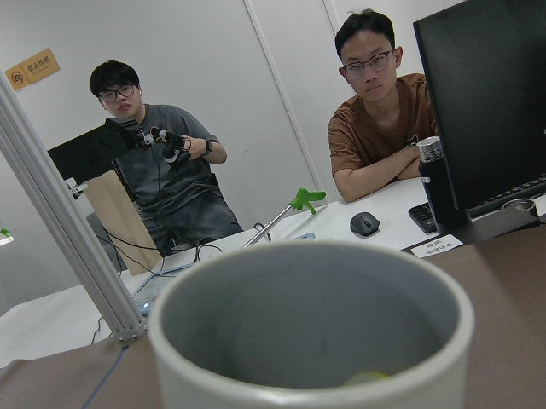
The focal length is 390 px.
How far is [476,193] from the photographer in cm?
66.1

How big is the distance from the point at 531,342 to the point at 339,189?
912 mm

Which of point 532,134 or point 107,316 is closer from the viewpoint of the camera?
point 532,134

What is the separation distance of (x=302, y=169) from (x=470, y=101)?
1.999 metres

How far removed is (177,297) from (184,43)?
8.394 ft

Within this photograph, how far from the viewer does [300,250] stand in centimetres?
14.5

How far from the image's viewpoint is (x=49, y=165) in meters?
0.687

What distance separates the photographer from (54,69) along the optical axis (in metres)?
2.579

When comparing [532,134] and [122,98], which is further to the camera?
[122,98]

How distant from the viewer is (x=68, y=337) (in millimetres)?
1204

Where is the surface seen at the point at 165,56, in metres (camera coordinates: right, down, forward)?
(-0.673, -0.914, 2.456)

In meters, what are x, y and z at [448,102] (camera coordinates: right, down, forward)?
(0.267, -0.154, 0.604)

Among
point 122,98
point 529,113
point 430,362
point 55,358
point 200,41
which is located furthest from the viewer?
point 200,41

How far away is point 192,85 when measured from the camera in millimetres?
2496

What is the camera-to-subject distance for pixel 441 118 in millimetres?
611

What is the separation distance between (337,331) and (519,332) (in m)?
0.394

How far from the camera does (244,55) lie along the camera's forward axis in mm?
2395

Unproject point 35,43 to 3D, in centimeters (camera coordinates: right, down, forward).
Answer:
(-153.7, -103.4, 253.0)

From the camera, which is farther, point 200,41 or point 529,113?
point 200,41

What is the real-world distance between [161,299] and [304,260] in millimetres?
54

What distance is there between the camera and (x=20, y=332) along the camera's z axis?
4.698ft

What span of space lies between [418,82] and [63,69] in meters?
2.296

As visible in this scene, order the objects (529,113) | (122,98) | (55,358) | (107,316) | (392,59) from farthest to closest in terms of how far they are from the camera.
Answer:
(122,98) > (392,59) > (55,358) > (107,316) > (529,113)
